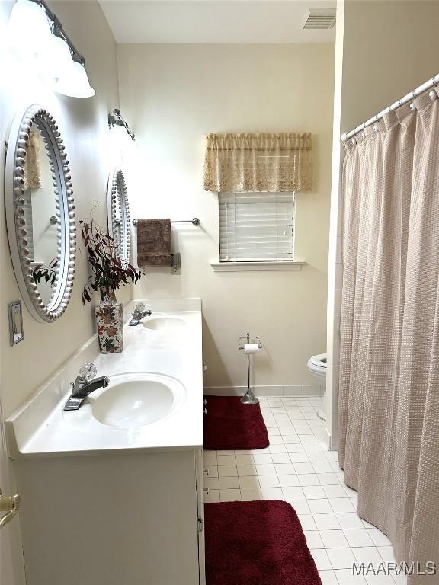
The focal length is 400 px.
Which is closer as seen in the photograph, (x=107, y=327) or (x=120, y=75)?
(x=107, y=327)

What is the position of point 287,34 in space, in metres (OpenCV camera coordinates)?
(0.49, -1.85, 2.86)

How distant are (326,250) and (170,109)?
5.36 feet

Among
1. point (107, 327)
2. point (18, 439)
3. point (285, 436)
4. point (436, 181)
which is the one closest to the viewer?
point (18, 439)

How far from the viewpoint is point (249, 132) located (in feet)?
10.0

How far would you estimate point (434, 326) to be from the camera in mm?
1338

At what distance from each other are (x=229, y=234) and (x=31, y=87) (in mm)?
2026

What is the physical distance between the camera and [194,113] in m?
3.03

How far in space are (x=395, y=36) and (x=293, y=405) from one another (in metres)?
2.57

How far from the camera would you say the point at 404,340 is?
158 cm

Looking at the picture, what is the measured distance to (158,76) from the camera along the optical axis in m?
2.98

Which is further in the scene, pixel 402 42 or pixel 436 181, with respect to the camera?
pixel 402 42

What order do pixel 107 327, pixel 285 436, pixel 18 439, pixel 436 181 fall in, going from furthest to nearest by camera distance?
pixel 285 436, pixel 107 327, pixel 436 181, pixel 18 439

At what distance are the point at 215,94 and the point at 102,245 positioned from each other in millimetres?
1653

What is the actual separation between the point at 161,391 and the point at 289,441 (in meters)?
1.40

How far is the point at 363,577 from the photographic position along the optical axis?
1.64 m

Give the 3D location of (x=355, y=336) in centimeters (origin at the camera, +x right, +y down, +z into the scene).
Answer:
(72, 23, 210)

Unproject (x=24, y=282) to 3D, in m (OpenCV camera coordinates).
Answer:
(-0.61, -0.03, 1.23)

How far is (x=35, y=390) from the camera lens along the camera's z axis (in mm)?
1340

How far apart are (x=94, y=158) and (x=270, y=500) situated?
2.03 metres

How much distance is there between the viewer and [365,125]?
191 centimetres

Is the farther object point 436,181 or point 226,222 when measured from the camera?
point 226,222

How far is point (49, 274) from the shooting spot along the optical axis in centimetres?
146
